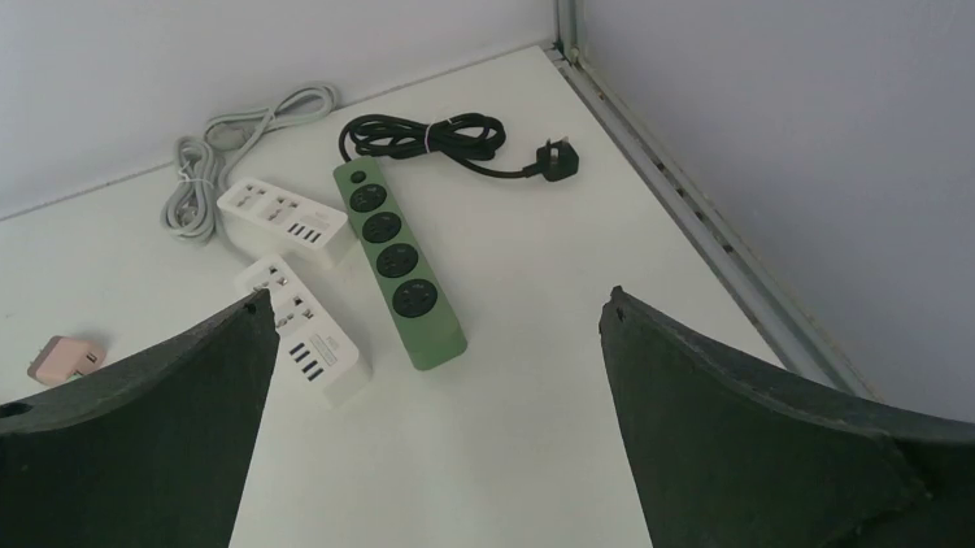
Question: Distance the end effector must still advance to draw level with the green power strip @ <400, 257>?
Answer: Around 20.7 centimeters

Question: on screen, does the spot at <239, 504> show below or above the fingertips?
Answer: Below

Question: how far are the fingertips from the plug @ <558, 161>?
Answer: Around 41.3 centimeters

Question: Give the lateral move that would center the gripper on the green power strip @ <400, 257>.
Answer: Left: 3.6 centimeters

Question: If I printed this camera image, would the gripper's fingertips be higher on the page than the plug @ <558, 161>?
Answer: No

